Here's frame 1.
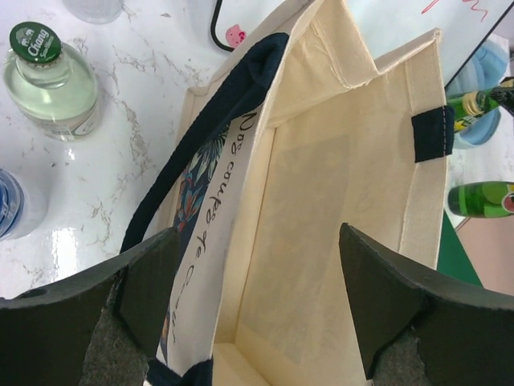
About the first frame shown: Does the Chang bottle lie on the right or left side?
Left.

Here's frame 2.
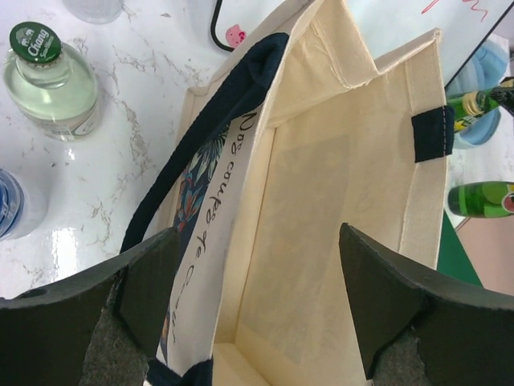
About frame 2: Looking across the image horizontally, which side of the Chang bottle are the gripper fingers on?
Right.

